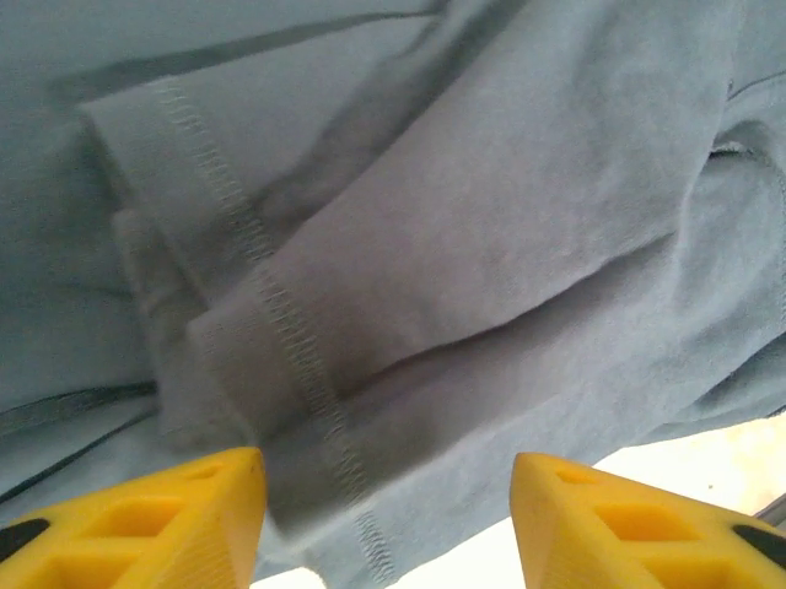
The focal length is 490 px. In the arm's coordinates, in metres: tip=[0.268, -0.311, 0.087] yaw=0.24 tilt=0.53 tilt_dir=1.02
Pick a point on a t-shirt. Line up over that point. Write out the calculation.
T-shirt: pixel (491, 246)
Going straight down, the gripper lands at: (360, 443)
Offset right in the image ≈ 0.032 m
Offset up in the image ≈ 0.045 m
Image right, in the arm's axes = (cos(yaw), sin(yaw)) = (cos(0.24), sin(0.24)) = (0.971, 0.238)
Image up, in the arm's axes = (-sin(yaw), cos(yaw)) = (-0.238, 0.971)
Move = offset right × image right + offset up × image up = 0.032 × (0.971, 0.238) + 0.045 × (-0.238, 0.971) = (0.020, 0.051) m
Goal = tip + move = (0.268, -0.311) + (0.020, 0.051) = (0.288, -0.260) m
Distance to move = √(0.020² + 0.051²) = 0.055 m
Already lined up (within 0.02 m)? 0.055 ≥ 0.02, so no
